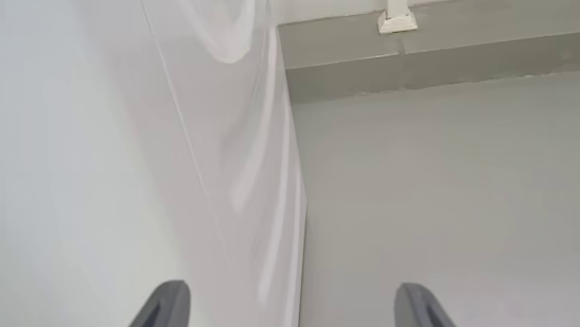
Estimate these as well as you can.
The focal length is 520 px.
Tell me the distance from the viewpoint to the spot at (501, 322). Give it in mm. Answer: 502
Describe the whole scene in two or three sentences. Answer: A glossy white sheet with soft folds hangs or drapes across the left side of the view, beside a plain grey surface. A raised grey ledge runs along the top right, with the base of a white post standing on it. Two dark gripper fingertips poke in at the bottom edge.
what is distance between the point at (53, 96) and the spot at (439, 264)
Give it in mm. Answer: 488
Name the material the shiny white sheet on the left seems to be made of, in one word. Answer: Plastic
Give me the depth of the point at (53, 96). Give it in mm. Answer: 177
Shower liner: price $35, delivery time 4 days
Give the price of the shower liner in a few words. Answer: $35
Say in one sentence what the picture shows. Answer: It shows a shiny white sheet next to a smooth grey surface with a grey ledge, seen from above a gripper's two dark fingertips.
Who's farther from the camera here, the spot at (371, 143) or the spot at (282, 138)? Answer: spot at (371, 143)
